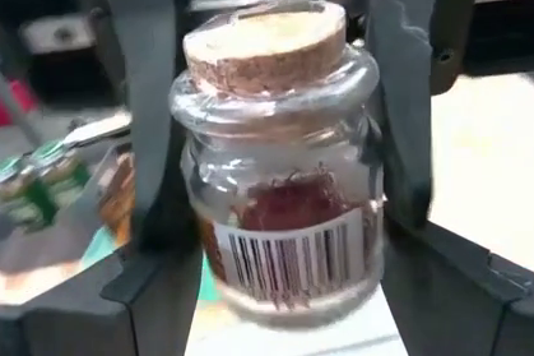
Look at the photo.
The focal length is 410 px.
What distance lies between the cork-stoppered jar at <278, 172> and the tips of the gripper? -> 45 millimetres
